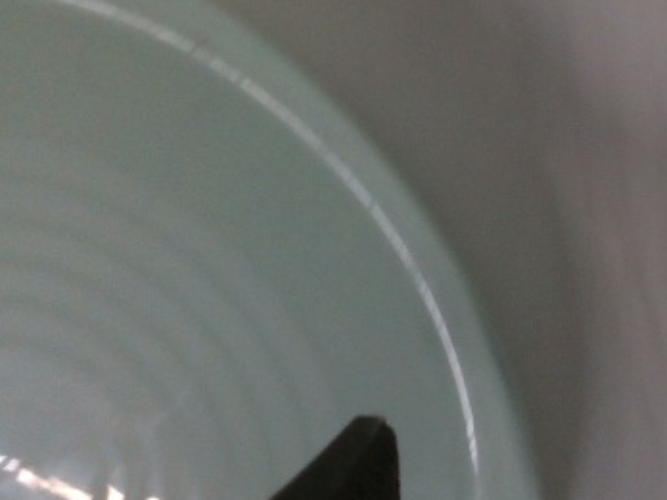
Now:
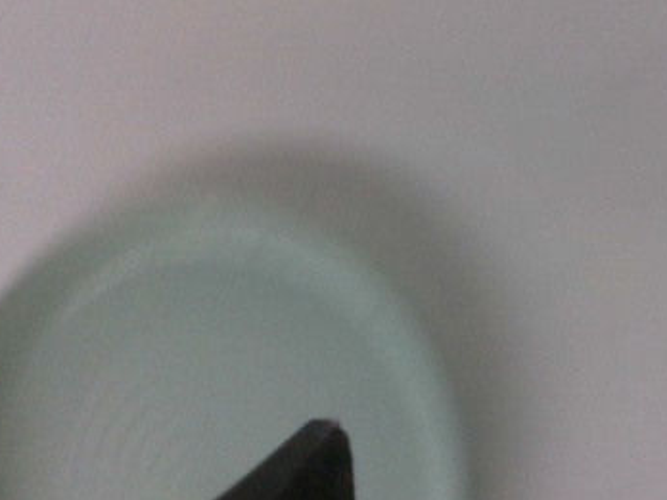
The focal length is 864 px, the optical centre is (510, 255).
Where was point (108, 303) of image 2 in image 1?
out of view
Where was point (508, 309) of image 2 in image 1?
out of view
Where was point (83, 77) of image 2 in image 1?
out of view
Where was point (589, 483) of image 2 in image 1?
out of view
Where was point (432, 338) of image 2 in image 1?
out of view
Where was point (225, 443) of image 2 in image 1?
out of view
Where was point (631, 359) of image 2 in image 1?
out of view
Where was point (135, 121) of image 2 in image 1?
out of view
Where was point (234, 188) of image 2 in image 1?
out of view
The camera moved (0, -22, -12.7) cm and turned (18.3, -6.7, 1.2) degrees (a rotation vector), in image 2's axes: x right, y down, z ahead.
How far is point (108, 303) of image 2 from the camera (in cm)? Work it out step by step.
Same point in image 1: out of view, so can't triangulate
Depth ≈ 29.1 cm
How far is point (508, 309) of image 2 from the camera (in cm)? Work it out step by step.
Same point in image 1: out of view, so can't triangulate
Depth ≈ 26.5 cm
